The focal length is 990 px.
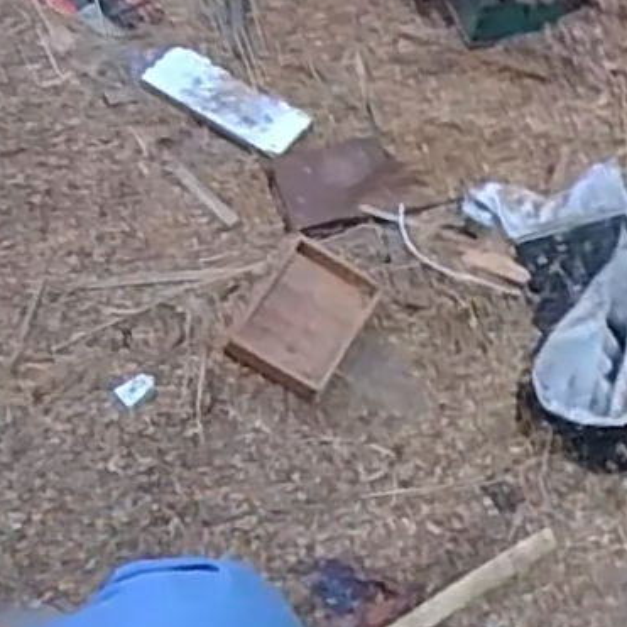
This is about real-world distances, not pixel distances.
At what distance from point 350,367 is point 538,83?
0.468 m

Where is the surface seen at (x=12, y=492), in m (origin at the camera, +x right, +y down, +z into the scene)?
(-0.292, 0.173, 0.961)

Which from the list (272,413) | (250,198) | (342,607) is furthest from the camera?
(250,198)

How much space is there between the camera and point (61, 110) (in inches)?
48.19

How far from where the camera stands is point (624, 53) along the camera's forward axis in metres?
1.265

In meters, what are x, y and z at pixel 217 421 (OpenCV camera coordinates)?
(-0.101, 0.112, 1.034)

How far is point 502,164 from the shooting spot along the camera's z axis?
123.8 centimetres

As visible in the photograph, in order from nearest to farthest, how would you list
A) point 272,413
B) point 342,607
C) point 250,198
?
point 342,607, point 272,413, point 250,198

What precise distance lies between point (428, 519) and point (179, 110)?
1.914 ft

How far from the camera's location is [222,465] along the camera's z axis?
3.346ft

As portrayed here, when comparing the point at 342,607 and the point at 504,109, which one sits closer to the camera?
the point at 342,607

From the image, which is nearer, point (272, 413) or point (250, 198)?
point (272, 413)

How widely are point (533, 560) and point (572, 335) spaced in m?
0.235

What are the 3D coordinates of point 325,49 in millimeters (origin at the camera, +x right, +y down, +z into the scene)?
(16, -356, 1313)

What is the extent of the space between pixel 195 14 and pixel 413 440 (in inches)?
26.35

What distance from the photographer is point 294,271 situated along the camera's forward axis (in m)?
1.113

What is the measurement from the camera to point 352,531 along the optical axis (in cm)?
101.0

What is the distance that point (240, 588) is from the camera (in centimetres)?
47.3

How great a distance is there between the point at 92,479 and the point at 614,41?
2.751 ft

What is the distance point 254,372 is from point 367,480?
6.42 inches

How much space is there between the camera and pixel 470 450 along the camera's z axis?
1.060 metres

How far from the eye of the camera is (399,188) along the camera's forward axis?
47.36 inches

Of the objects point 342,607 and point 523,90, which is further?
point 523,90
